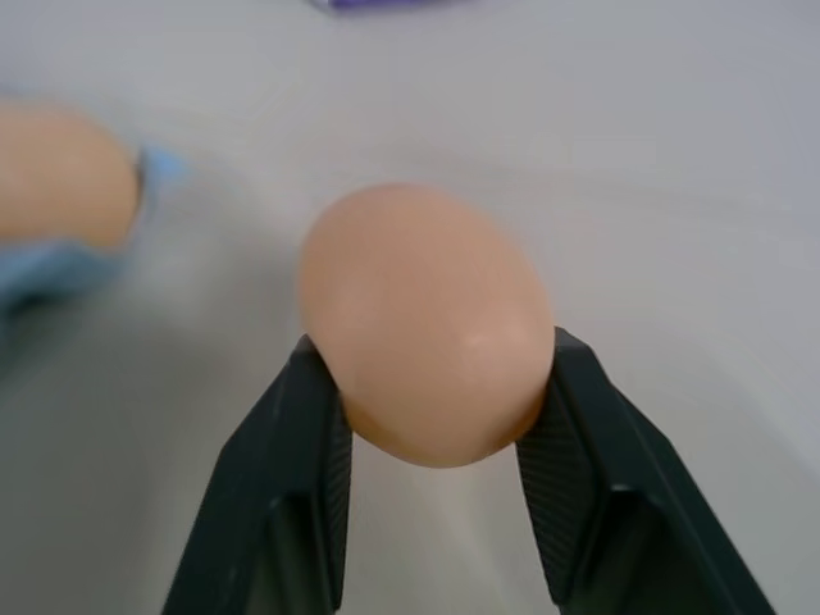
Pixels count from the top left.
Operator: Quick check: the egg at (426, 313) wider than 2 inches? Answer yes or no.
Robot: No
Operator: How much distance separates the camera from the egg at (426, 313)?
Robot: 2.6 inches
